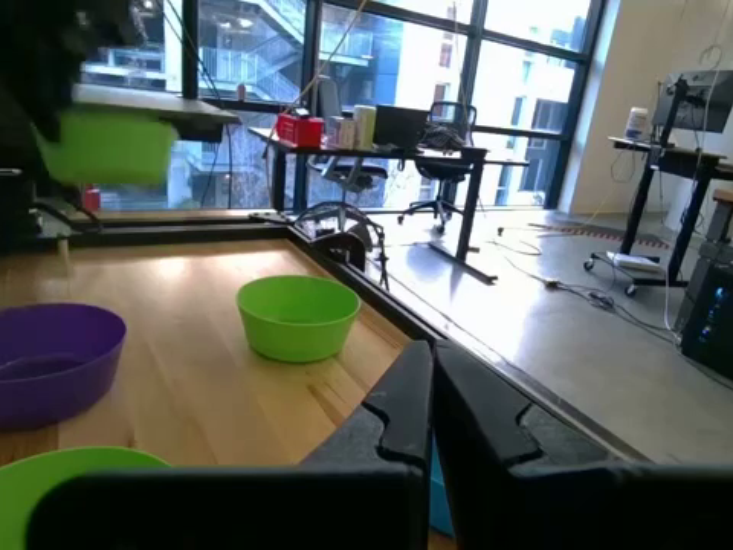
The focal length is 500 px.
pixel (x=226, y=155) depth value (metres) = 3.442
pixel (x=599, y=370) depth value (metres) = 2.321
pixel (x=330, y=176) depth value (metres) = 3.490
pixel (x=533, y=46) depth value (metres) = 4.586
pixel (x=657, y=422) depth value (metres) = 1.959
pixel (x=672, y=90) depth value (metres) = 3.107
